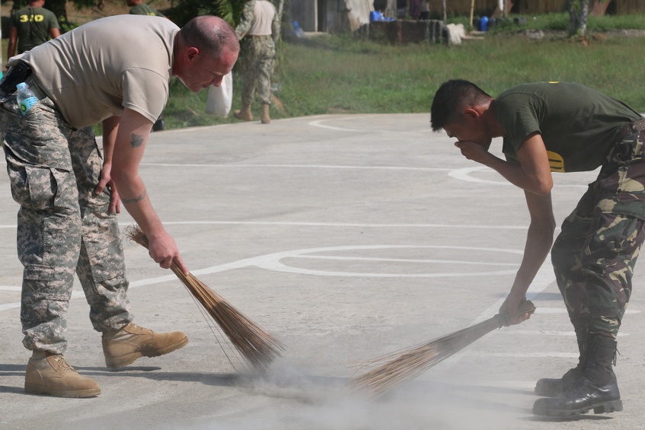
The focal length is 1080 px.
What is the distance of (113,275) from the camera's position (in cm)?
494

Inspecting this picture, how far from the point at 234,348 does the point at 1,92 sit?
5.26 ft

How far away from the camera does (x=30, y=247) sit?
14.8 feet

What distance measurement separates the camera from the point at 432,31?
32798 millimetres

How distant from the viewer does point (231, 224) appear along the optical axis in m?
8.68

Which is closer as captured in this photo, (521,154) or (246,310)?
(521,154)

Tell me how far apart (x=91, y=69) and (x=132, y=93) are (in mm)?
303

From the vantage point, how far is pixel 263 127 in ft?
53.3

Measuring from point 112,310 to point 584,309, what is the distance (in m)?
2.13

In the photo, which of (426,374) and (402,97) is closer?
(426,374)

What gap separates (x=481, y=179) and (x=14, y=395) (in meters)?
7.18

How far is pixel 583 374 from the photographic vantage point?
4227 millimetres

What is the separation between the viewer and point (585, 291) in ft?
13.8

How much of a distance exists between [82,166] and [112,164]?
32 cm

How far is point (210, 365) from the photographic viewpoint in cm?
502

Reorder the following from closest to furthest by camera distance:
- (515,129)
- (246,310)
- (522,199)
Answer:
(515,129) → (246,310) → (522,199)

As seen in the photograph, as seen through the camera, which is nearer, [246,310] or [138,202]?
[138,202]

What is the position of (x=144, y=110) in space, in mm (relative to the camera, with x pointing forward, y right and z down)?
(4264, -702, -411)

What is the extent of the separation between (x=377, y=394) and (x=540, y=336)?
131cm

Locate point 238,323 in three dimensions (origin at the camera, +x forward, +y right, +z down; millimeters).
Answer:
(4759, -368, 479)

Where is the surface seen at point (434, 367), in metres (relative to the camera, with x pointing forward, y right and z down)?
(4.99, 0.52, 0.70)

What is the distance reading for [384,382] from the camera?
4.41m

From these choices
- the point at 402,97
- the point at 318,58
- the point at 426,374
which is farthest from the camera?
the point at 318,58
